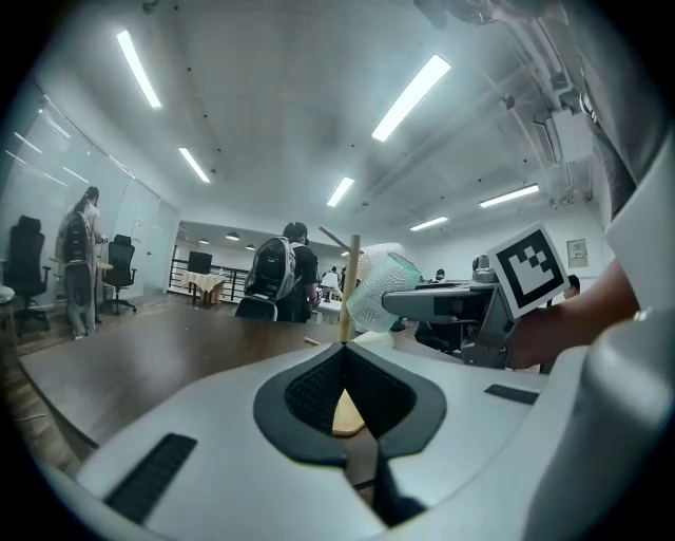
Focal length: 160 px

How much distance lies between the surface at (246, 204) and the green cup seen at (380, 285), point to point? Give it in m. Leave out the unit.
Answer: 5.14
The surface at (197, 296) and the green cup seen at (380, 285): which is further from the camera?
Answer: surface at (197, 296)
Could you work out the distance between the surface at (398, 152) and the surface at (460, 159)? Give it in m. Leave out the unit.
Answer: 1.22
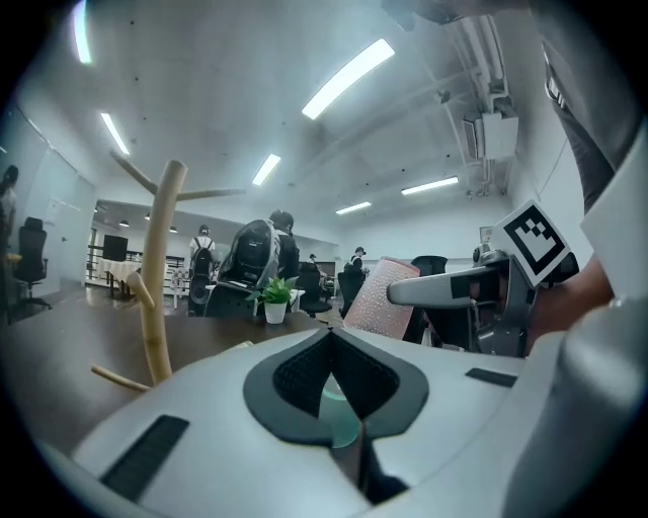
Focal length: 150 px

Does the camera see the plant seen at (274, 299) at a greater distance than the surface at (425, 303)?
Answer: Yes.
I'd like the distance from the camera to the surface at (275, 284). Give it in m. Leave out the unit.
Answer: 0.67
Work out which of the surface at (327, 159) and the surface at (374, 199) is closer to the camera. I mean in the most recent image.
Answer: surface at (327, 159)
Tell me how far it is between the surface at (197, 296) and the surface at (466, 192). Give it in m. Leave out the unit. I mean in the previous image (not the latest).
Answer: 7.14
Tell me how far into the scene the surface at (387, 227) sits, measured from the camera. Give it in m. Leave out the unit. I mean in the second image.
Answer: 4.87
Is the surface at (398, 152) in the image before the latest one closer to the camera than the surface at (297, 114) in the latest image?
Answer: No.
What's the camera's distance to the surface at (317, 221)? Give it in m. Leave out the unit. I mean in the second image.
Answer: 5.69
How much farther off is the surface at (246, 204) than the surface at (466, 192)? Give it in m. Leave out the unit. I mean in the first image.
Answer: 1.07
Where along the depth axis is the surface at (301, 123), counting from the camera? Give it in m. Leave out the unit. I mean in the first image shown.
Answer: 2.29
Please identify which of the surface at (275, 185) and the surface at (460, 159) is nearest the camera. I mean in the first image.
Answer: surface at (460, 159)
